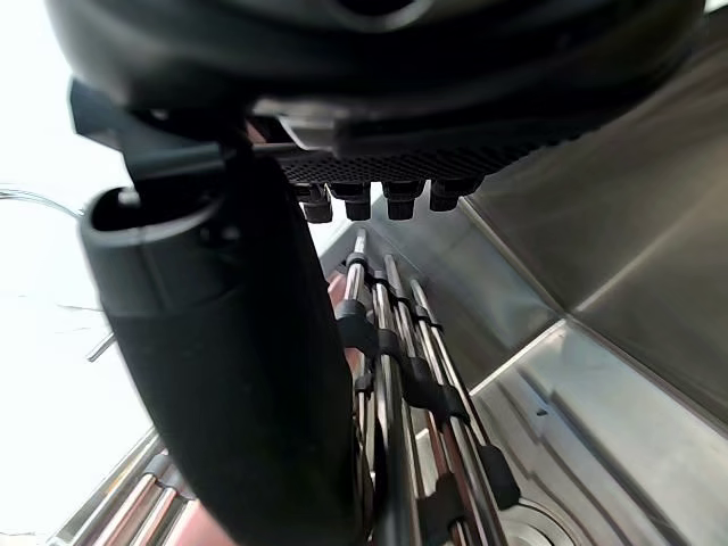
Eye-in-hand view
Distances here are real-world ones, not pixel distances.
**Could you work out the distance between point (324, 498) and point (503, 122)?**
Going straight from point (324, 498) to point (503, 122) covers 2.9 in.

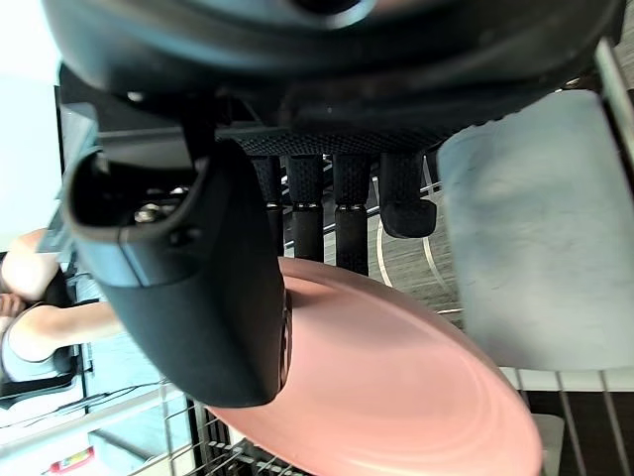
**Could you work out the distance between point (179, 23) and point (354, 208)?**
Going straight from point (179, 23) to point (354, 208) covers 4.3 in.

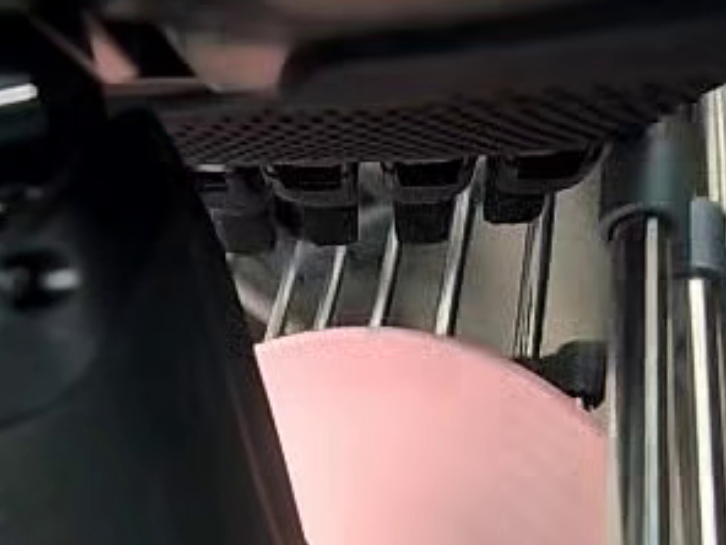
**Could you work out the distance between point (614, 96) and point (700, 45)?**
Going straight from point (614, 96) to point (700, 45) covers 0.6 in.

